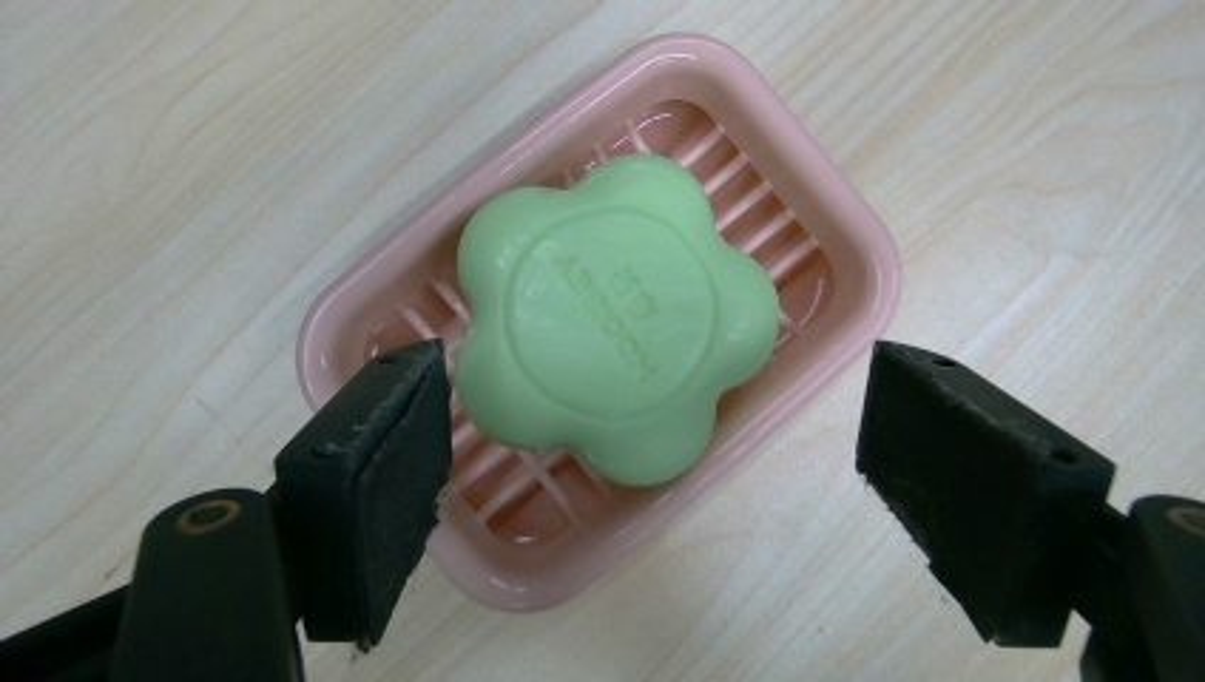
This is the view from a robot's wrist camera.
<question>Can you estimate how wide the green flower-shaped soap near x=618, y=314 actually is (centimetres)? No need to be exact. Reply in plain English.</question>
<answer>From the image, the width of the green flower-shaped soap near x=618, y=314 is estimated at 6 centimetres.</answer>
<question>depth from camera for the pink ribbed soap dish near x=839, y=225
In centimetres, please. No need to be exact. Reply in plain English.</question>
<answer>The z-distance from the camera to the pink ribbed soap dish near x=839, y=225 is 14 centimetres.</answer>
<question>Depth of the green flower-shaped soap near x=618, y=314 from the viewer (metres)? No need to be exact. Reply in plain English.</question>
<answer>The depth of the green flower-shaped soap near x=618, y=314 is 0.11 metres.</answer>
